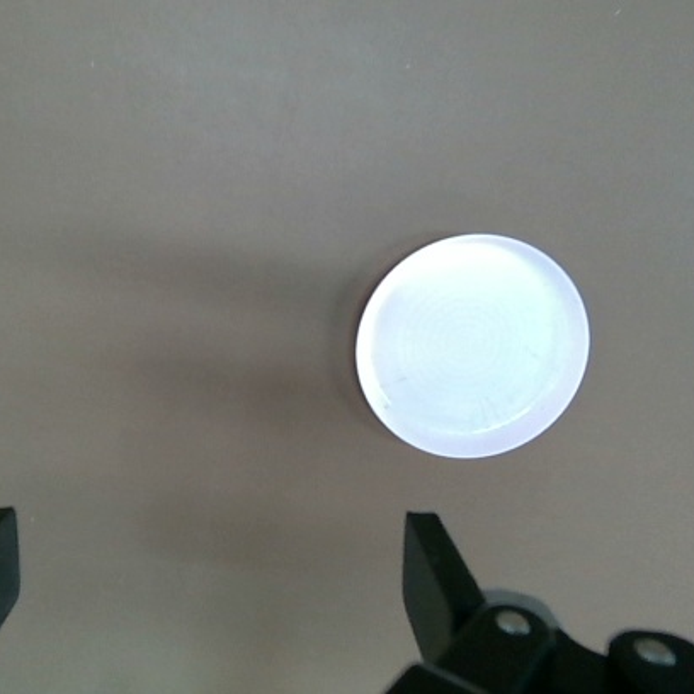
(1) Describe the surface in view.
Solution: A plain, smooth grey-brown surface
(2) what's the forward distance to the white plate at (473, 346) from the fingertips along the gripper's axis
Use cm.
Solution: 37.0
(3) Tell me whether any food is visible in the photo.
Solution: No, there is no food visible.
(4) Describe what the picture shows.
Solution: A round white plate-like object sits on a plain grey-brown surface, with parts of a black gripper visible along the bottom and left edges.
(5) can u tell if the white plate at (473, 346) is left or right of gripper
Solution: right
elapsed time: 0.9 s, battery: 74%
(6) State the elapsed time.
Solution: 0.9 s
